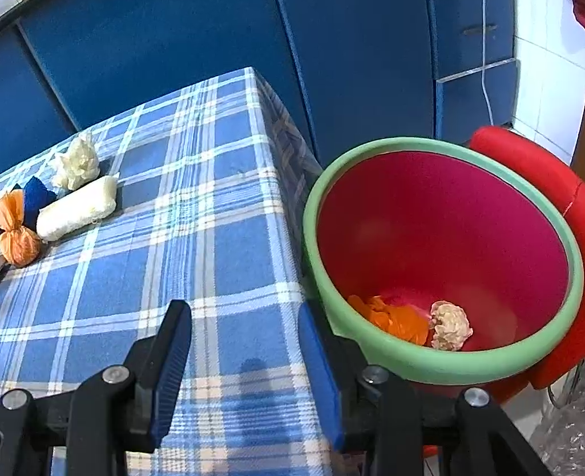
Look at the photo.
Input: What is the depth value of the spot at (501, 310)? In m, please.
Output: 0.352
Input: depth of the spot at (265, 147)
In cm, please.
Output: 27.9
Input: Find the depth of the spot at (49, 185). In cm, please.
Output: 34.2
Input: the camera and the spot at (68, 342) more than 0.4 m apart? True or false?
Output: false
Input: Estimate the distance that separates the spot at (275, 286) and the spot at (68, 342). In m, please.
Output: 0.143
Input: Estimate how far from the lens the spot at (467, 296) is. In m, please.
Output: 0.411
